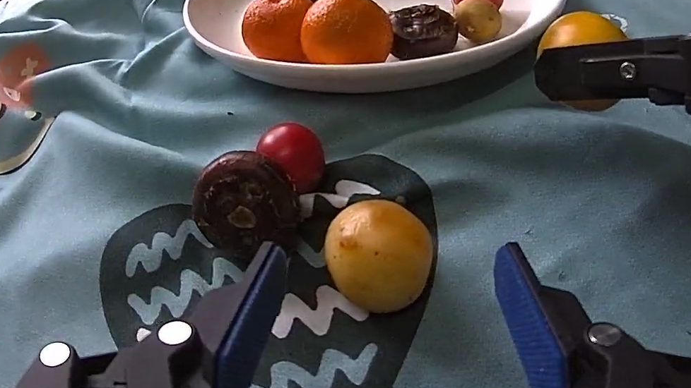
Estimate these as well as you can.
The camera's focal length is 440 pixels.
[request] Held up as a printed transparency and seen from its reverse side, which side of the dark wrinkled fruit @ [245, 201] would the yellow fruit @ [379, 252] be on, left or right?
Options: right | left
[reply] left
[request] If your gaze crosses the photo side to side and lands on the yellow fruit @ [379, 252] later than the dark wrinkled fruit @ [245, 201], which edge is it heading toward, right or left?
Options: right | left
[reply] right
